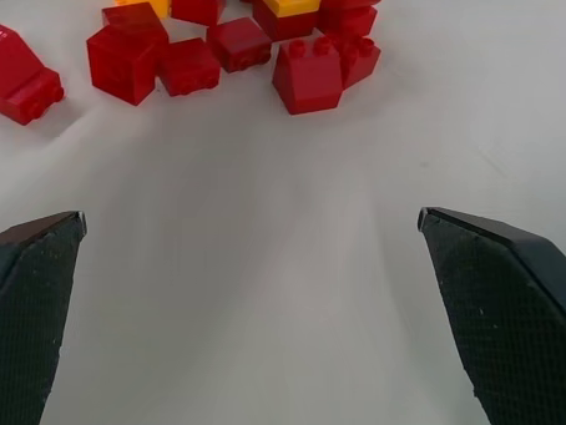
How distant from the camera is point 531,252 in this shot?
0.08m

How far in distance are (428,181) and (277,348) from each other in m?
0.13

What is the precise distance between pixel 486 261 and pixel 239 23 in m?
0.26

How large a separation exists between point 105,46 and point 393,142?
167 mm

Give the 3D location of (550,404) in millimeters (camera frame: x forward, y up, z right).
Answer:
(70, -25, 35)

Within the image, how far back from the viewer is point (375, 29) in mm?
356

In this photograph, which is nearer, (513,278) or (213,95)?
(513,278)

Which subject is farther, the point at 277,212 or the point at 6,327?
the point at 277,212

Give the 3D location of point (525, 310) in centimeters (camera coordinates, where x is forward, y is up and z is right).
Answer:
(7.4, -1.4, 3.4)

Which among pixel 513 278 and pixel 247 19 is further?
pixel 247 19

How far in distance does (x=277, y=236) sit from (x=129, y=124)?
0.10 meters

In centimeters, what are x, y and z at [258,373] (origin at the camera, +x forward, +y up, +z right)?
(19.0, -6.1, -1.0)

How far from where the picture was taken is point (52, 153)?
237 millimetres

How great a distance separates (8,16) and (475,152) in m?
0.30

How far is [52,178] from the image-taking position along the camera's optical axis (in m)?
0.23

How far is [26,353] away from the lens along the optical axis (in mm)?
69

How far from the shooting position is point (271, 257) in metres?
0.23

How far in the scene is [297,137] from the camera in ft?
0.91

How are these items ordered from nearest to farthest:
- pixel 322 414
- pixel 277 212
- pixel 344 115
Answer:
pixel 322 414, pixel 277 212, pixel 344 115

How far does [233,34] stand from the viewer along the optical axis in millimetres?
295

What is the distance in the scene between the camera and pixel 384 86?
317mm

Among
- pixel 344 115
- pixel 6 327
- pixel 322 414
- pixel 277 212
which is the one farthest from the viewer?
pixel 344 115
